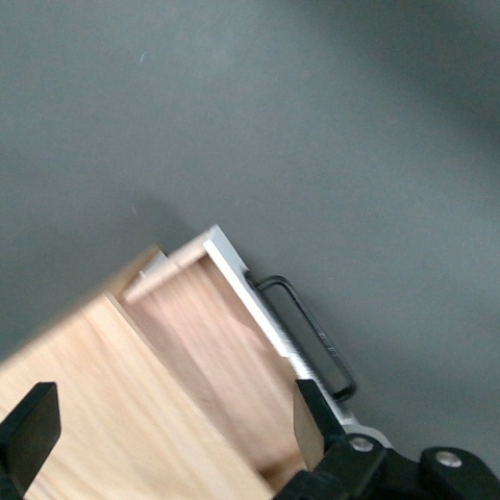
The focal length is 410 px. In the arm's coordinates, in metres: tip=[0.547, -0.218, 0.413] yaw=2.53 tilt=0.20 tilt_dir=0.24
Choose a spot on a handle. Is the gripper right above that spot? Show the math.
Handle: at (342, 395)
Where the gripper would land: (224, 263)
Gap right in the image ≈ 0.127 m
Gap up in the image ≈ -0.162 m
Image right, in the arm's axes = (cos(yaw), sin(yaw)) = (cos(2.53), sin(2.53)) = (-0.819, 0.574)
Image up, in the arm's axes = (-sin(yaw), cos(yaw)) = (-0.574, -0.819)
Move = gap right × image right + gap up × image up = 0.127 × (-0.819, 0.574) + (-0.162) × (-0.574, -0.819) = (-0.011, 0.206) m
New position = tip + move = (0.547, -0.218) + (-0.011, 0.206) = (0.536, -0.012) m
Length of the move = √((-0.011)² + 0.206²) = 0.206 m
Lined up (within 0.02 m)? 0.206 ≥ 0.02, so no
